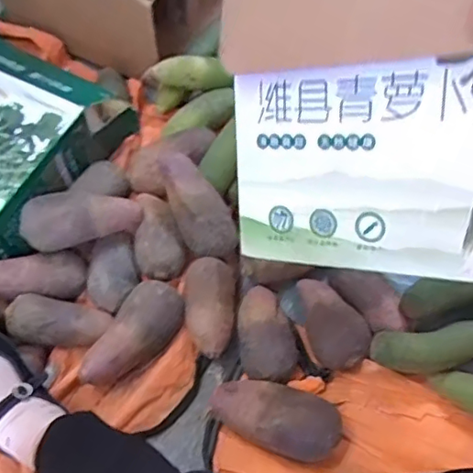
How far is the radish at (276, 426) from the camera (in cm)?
70.7
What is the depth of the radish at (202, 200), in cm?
80.9
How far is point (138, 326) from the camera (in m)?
0.723
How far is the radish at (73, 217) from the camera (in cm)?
78.6
